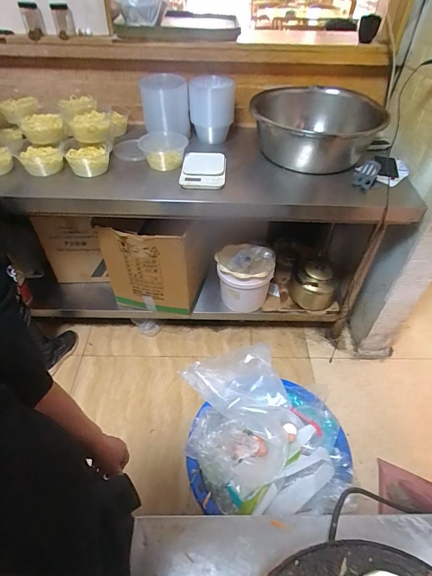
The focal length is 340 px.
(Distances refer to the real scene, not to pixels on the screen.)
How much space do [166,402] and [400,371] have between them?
1088mm

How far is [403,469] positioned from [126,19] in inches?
75.70

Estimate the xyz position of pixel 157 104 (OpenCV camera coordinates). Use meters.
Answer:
(-0.216, -0.681, 1.270)

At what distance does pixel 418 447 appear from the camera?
1.316 metres

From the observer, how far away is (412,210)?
3.469ft

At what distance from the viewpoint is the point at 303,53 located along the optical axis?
127.6 centimetres

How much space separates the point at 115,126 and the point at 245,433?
3.820 ft

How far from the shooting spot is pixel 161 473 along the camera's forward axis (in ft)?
4.384

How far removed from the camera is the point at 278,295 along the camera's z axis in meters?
1.670

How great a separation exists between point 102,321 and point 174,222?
76.8cm

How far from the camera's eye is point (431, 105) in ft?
3.752

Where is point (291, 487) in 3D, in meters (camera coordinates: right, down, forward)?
(0.188, 0.497, 0.827)

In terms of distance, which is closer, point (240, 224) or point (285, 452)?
point (285, 452)

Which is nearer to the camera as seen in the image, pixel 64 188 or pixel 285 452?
pixel 285 452

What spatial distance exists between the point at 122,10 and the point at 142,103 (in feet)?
0.939

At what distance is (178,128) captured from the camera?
1369mm

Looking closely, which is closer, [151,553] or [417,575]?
[417,575]

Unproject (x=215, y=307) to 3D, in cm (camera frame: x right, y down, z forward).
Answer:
(-0.2, 9.1, 156.6)

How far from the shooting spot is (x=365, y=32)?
4.261 feet

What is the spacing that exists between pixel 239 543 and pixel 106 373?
120.3cm

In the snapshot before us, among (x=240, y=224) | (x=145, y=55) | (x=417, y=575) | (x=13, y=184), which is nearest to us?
(x=417, y=575)

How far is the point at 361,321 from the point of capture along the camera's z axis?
64.68 inches

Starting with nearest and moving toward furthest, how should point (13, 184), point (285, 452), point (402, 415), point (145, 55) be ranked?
point (285, 452) → point (13, 184) → point (145, 55) → point (402, 415)
